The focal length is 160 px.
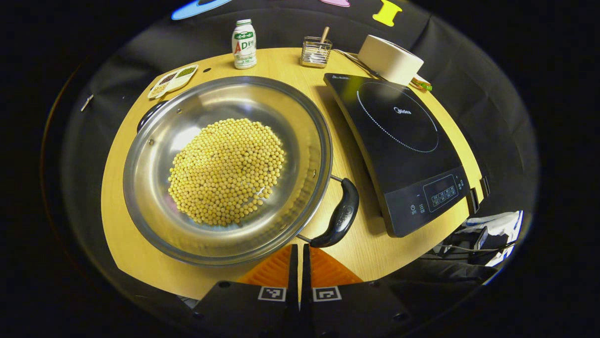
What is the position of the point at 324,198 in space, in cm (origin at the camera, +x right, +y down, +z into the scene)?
(3.5, 4.8, 22.0)

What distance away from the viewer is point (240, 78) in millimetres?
198

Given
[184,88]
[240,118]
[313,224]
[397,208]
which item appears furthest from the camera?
[184,88]

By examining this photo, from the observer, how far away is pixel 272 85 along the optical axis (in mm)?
204

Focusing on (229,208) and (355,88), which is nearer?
(229,208)

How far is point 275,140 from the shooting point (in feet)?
0.750

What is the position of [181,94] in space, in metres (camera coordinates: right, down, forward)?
(-0.183, -0.133, 0.167)

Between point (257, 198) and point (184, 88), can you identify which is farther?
point (184, 88)

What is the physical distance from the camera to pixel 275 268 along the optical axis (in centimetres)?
9.0

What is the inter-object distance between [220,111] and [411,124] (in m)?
0.343

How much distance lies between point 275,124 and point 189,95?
156mm

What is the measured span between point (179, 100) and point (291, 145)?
0.201 m

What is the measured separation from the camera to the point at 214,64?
1.194ft

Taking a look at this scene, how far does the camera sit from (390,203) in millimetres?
170

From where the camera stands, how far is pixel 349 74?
0.382 m

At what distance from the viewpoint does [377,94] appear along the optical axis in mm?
263

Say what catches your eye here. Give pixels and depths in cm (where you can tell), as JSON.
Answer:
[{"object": "counter", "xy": [131, 250]}, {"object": "stick", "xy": [325, 34]}, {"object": "induction cooktop", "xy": [405, 155], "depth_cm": 20.4}]

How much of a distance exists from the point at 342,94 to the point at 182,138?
0.287 metres
